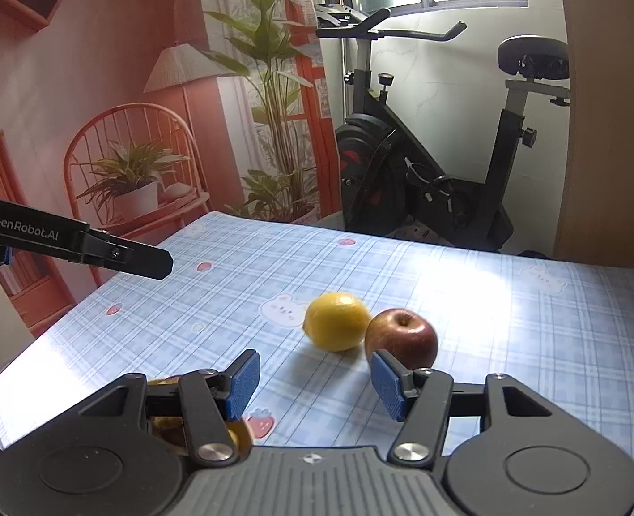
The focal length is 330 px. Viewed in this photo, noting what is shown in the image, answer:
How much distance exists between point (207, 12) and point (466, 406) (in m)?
1.089

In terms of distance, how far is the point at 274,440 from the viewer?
23.9cm

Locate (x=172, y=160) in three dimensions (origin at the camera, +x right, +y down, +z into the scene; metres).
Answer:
(-0.419, -0.289, 0.884)

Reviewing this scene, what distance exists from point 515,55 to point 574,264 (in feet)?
1.573

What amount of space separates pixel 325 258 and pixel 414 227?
907mm

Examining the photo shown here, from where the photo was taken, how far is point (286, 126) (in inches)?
41.43

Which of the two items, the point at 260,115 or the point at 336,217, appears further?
the point at 336,217

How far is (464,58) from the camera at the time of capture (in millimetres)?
961

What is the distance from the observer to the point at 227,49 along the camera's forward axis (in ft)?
2.779

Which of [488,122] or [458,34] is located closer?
[458,34]

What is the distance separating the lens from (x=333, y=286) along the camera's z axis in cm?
40.8

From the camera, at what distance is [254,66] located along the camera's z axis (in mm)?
914

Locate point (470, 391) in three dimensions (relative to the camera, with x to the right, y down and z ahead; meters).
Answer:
(0.045, 0.038, 0.084)

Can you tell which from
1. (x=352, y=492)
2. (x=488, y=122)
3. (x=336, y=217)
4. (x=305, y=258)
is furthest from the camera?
(x=336, y=217)

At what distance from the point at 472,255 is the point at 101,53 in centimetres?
99.0

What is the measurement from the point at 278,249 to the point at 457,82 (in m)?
1.012

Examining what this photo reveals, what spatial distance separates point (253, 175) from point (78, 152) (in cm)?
56.1

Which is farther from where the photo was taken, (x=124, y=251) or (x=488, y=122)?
(x=488, y=122)

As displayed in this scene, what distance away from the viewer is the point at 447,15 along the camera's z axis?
0.907 metres

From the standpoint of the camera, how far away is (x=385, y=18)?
2.211ft

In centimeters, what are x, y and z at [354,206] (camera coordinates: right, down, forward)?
(14.9, -20.7, 132.8)

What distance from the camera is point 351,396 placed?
0.267m

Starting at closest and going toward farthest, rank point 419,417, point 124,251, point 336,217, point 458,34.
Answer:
point 419,417 < point 124,251 < point 458,34 < point 336,217
